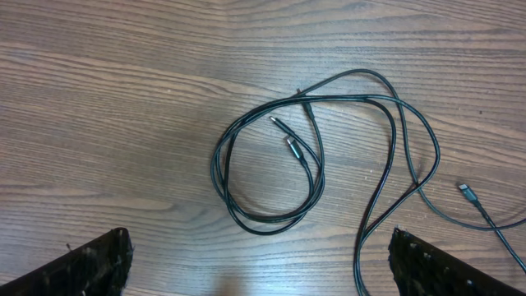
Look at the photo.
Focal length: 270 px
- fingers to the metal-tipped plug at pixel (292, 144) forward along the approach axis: 0.23 metres
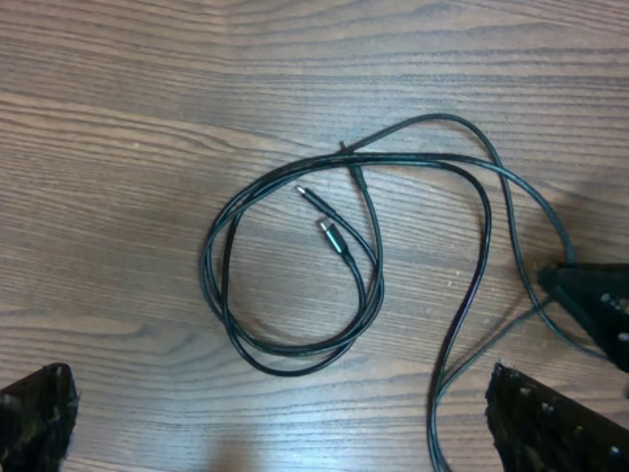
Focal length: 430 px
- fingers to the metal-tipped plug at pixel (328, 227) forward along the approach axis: 0.23 metres
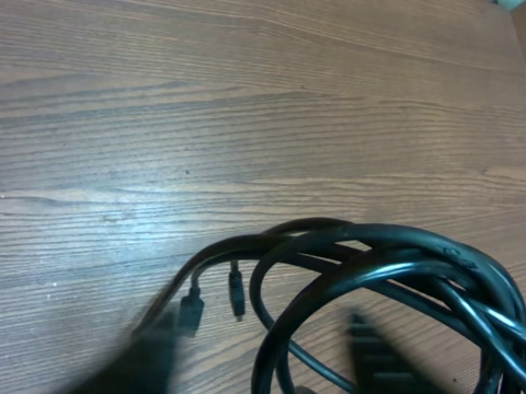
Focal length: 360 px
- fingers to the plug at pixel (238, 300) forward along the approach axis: 0.22 metres
